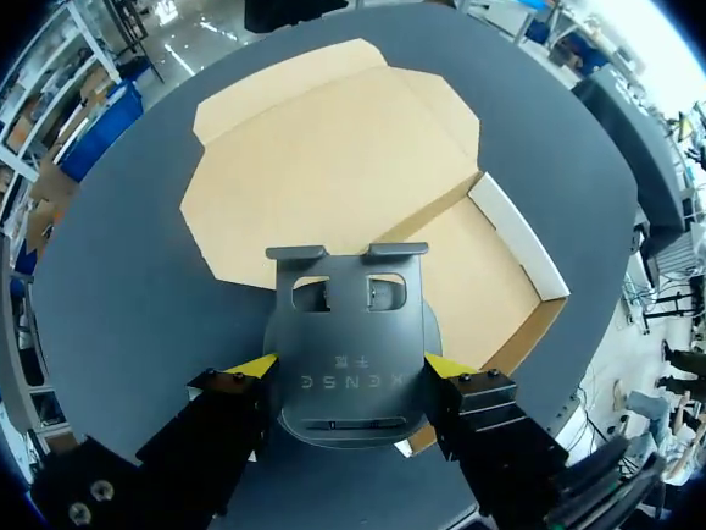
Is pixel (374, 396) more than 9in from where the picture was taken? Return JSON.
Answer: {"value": false}
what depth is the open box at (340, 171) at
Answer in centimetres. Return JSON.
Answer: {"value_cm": 18.2}
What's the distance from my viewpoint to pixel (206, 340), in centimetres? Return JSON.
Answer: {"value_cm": 19.9}
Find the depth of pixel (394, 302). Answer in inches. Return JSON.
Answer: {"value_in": 4.4}
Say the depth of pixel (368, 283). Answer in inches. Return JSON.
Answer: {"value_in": 4.2}
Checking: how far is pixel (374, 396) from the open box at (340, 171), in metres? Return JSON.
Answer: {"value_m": 0.152}
